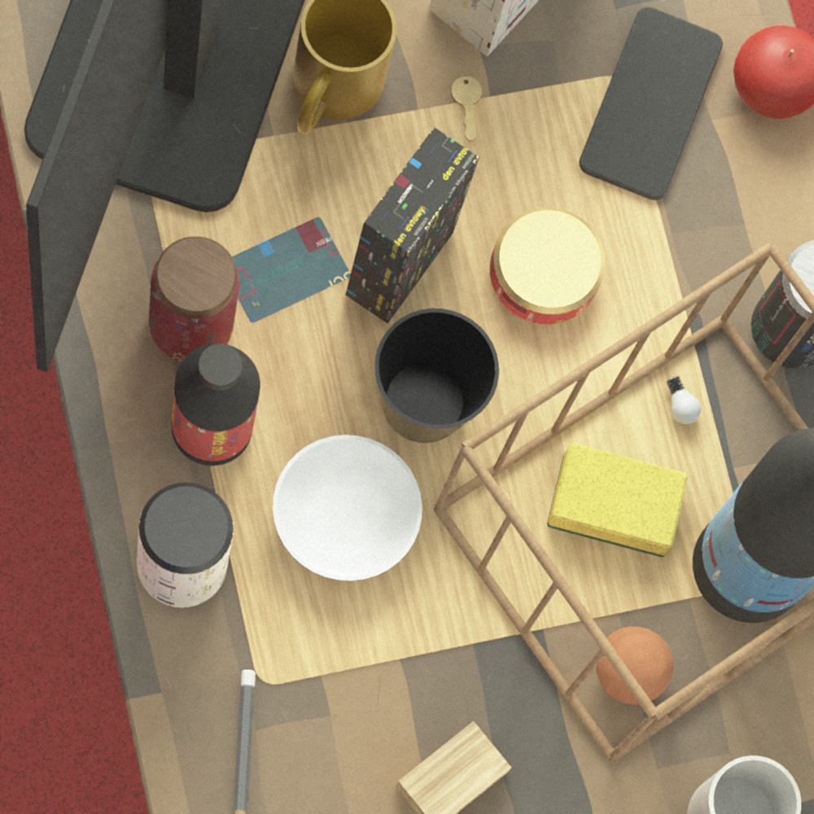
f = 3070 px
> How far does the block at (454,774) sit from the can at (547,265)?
0.39m
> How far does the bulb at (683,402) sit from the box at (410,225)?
0.28m
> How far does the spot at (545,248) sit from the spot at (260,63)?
0.26m
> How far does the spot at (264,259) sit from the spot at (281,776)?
0.39m
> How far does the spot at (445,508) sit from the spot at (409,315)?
0.15m
